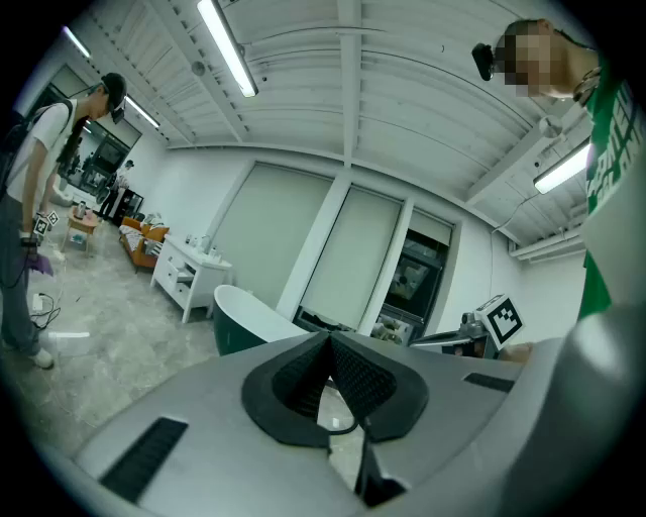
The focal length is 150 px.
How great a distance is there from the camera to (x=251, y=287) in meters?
1.927

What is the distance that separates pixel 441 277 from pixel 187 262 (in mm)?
3183

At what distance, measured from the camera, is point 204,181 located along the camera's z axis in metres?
2.240

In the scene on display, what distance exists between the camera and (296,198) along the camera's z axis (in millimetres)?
2121

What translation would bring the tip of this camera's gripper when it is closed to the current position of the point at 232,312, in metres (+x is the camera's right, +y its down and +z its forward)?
(-0.924, 0.496, 1.205)

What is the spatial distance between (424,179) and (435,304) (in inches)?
63.00

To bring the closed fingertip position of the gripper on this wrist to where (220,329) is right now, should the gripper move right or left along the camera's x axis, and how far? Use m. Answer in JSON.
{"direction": "left", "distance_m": 0.850}

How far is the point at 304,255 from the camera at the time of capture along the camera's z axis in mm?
1795

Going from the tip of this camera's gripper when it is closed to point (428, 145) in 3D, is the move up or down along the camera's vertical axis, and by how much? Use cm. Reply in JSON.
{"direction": "up", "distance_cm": 127.9}

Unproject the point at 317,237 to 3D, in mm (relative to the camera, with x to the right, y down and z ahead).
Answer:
(-98, -232, 1823)

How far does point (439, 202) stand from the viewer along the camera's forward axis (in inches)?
66.87

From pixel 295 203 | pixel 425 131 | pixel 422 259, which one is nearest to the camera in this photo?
pixel 425 131

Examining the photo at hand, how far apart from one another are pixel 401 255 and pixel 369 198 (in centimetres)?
91.0

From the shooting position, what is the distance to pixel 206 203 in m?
2.113

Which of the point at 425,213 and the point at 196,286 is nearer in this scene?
the point at 196,286

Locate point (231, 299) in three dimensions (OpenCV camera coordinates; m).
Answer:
(-0.954, 0.433, 1.373)

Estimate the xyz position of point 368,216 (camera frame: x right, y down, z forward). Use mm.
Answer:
(584, -545, 1972)

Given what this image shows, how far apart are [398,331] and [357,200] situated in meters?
1.896

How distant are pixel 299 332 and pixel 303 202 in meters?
1.698

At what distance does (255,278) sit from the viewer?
1.947m

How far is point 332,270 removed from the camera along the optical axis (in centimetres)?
188.7

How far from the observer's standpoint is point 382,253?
1.858 meters

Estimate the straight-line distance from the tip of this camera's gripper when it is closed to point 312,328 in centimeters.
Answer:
205.8

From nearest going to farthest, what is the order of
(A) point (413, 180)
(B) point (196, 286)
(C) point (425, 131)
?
(C) point (425, 131) → (B) point (196, 286) → (A) point (413, 180)

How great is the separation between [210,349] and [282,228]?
1689mm

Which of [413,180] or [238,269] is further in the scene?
[238,269]
